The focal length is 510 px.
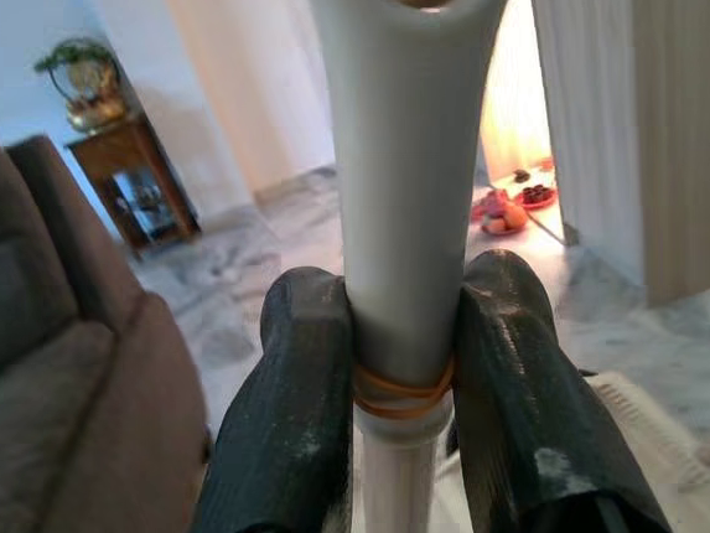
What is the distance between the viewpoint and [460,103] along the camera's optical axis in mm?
66

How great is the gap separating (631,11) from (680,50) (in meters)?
0.13

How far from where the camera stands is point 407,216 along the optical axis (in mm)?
73

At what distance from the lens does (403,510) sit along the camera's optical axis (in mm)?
126

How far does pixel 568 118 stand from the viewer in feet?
4.39

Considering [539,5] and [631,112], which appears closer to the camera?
[631,112]

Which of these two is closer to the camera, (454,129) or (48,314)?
(454,129)

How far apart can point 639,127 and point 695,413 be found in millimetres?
586

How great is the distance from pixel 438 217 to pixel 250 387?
0.120ft

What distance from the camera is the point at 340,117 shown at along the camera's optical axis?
2.71 inches

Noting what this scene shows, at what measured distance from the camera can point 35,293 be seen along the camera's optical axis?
35.56 inches

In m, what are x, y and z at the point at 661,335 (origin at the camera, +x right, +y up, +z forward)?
(0.727, -0.163, 1.180)

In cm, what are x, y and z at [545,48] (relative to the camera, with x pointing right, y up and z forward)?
(51.1, 58.2, 133.1)

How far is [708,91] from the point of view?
100.6 cm

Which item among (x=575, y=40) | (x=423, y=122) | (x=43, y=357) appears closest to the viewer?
(x=423, y=122)

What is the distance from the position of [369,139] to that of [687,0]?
3.759 ft

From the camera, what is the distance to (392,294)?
81 mm

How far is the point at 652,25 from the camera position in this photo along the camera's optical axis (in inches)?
36.56

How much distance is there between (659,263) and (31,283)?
1.35m

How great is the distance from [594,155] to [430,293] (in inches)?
53.78

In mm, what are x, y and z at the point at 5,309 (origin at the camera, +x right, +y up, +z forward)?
(-602, -74, 879)

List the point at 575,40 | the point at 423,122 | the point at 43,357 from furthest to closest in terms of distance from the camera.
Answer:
the point at 575,40 → the point at 43,357 → the point at 423,122

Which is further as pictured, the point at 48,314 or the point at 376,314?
the point at 48,314
